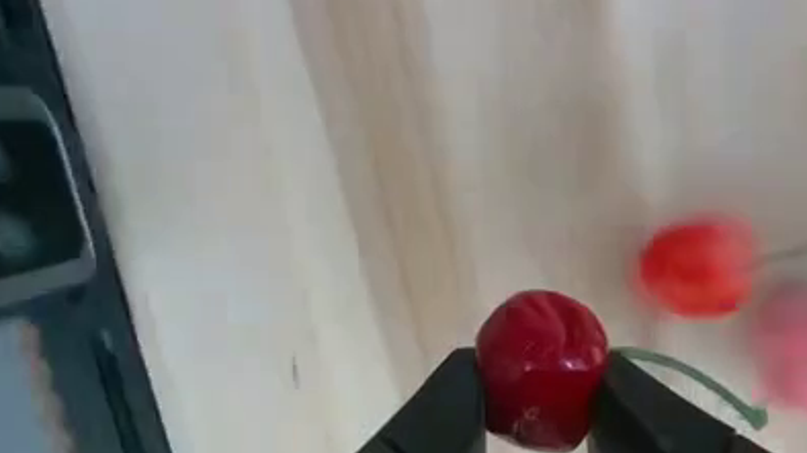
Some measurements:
the small red cherry at (539,367) depth = 9.2 cm
the small red cherry at (539,367) width = 1.8 cm
